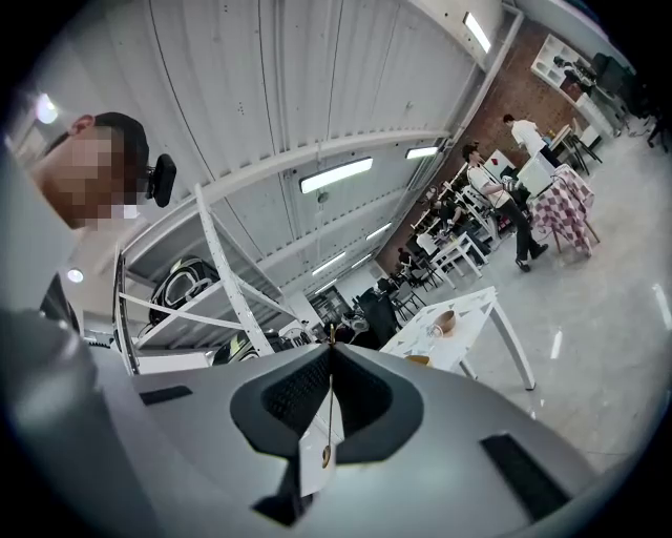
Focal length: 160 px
Question: Which of these is closer to the viewer: the surface at (x=310, y=186) or the surface at (x=428, y=228)?
Answer: The surface at (x=310, y=186)

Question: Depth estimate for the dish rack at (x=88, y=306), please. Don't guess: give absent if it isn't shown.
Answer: absent

Question: what is distance between the surface at (x=243, y=216) and the surface at (x=484, y=263)
Answer: 4.55 m

Question: Can the camera see the white rack right now? Reply YES or NO.
Answer: YES

